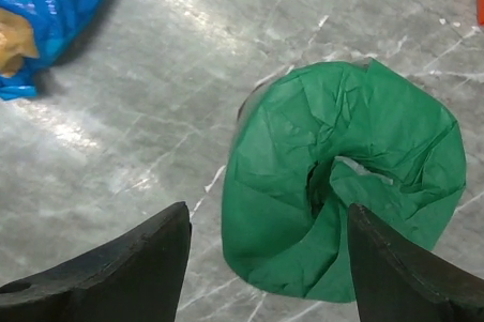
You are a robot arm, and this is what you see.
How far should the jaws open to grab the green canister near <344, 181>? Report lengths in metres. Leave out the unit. 0.109
